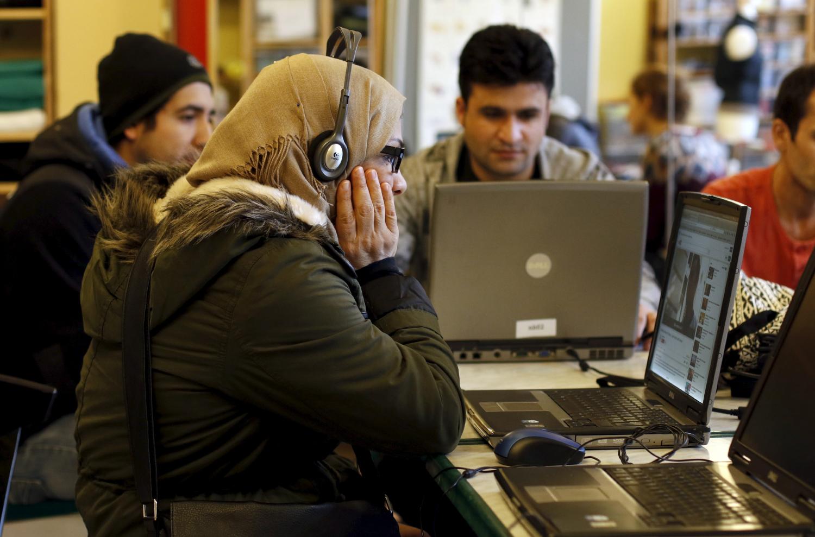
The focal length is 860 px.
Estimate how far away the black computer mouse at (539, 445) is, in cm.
116.0
